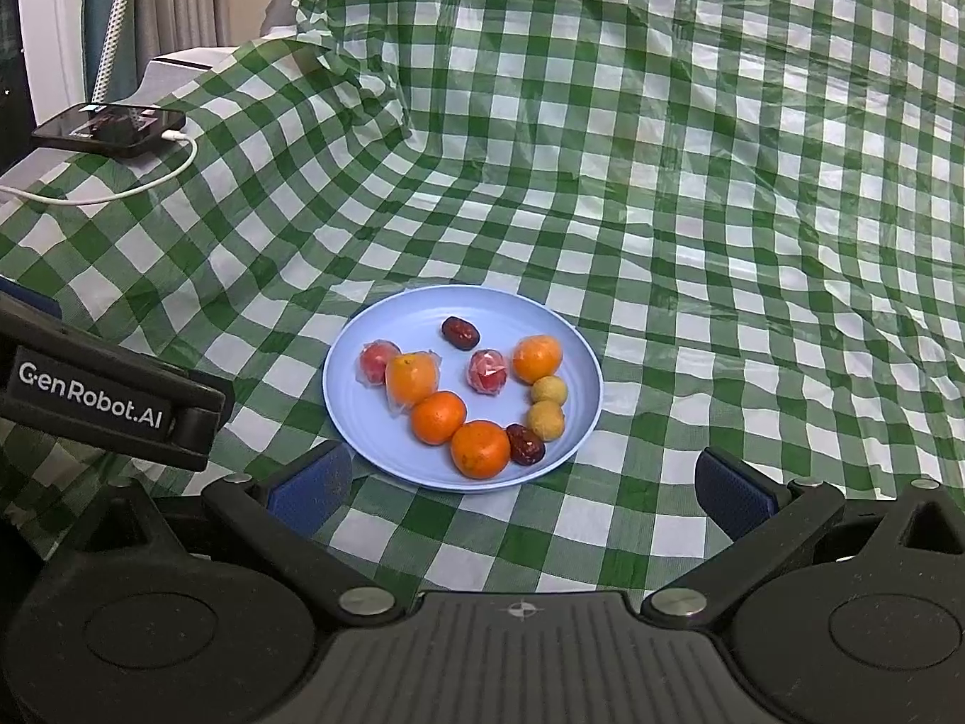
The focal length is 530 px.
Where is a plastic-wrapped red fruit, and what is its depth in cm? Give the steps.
Position in the image: (487, 371)
Endpoints: (487, 349), (487, 395)
Size in the image = 395 − 349 = 46 px
True size ≈ 3.3 cm
Depth = focal length × true size ÷ size in the image = 530 × 3.3 ÷ 46 = 38.0 cm
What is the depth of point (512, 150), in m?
0.640
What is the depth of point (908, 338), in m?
0.488
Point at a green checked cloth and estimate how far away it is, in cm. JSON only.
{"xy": [802, 186], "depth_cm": 58.7}
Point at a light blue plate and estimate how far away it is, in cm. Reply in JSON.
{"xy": [412, 317], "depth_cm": 43.4}
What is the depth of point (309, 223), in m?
0.499
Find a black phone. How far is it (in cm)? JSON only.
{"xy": [121, 131], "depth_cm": 32.2}
